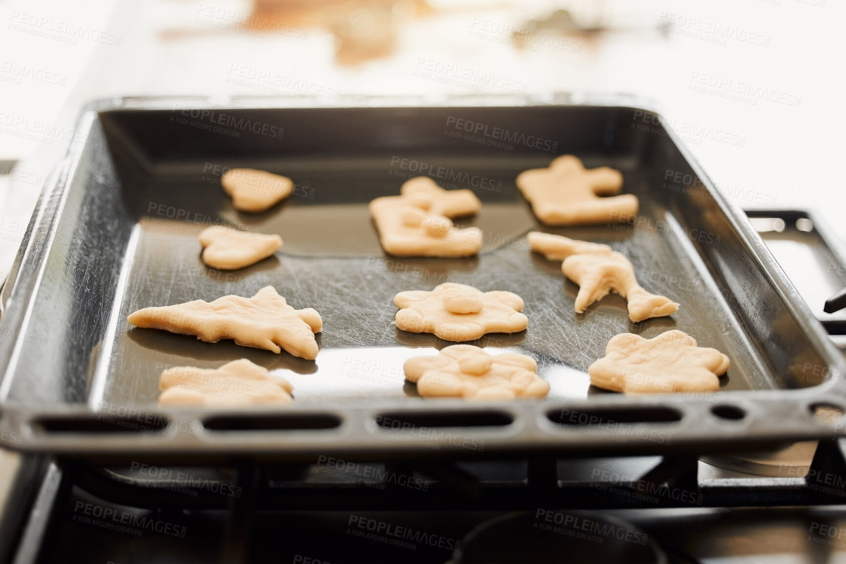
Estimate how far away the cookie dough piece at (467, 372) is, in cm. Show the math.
Endpoints: (404, 372), (536, 372)
Actual span ≈ 6.7 cm
Span in the image = 536 - 404 = 132 px
Focal length ≈ 1680 px
Distance from the camera = focal length * actual span / span in the image = 1680 * 6.7 / 132 = 85.3 cm
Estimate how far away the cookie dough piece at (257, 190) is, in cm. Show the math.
Endpoints: (221, 184), (294, 185)
Actual span ≈ 4.4 cm
Span in the image = sqrt((294 - 221)^2 + (185 - 184)^2) = 73 px
Distance from the camera = focal length * actual span / span in the image = 1680 * 4.4 / 73 = 101.3 cm
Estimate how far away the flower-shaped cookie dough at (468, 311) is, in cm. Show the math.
Endpoints: (394, 316), (527, 317)
Actual span ≈ 7.2 cm
Span in the image = sqrt((527 - 394)^2 + (317 - 316)^2) = 133 px
Distance from the camera = focal length * actual span / span in the image = 1680 * 7.2 / 133 = 90.9 cm
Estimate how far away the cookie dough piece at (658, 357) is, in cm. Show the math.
Endpoints: (588, 367), (729, 363)
Actual span ≈ 7.3 cm
Span in the image = sqrt((729 - 588)^2 + (367 - 363)^2) = 141 px
Distance from the camera = focal length * actual span / span in the image = 1680 * 7.3 / 141 = 87.0 cm
